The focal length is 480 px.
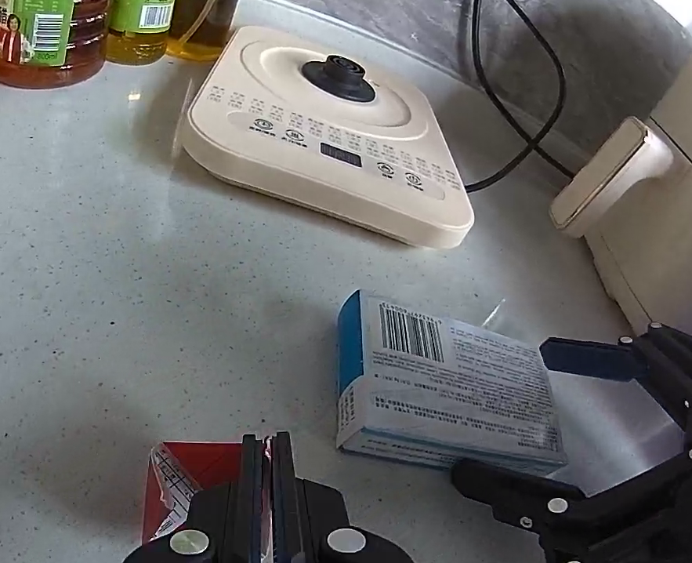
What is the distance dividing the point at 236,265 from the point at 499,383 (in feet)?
0.41

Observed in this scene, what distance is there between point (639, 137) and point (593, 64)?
159mm

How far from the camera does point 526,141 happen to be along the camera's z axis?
1.476 ft

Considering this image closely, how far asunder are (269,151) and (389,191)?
66mm

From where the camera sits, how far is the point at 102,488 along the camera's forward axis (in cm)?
12.3

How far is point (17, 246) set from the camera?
0.540ft

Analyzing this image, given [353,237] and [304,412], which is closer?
[304,412]

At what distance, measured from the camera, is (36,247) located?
6.64 inches

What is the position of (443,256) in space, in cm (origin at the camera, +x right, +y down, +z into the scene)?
(5.9, -1.6, 28.9)

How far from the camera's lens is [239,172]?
0.22 meters

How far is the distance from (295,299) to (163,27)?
233 millimetres

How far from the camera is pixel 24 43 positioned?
0.21 meters

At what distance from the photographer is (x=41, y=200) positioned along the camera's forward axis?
186mm

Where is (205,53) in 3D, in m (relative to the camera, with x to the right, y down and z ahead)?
(-0.103, -0.184, 0.343)

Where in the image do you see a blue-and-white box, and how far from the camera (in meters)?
(449, 390), 0.183 meters

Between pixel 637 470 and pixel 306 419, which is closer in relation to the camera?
pixel 306 419

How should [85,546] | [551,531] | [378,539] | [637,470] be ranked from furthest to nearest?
1. [637,470]
2. [551,531]
3. [85,546]
4. [378,539]

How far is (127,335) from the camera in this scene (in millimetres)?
163
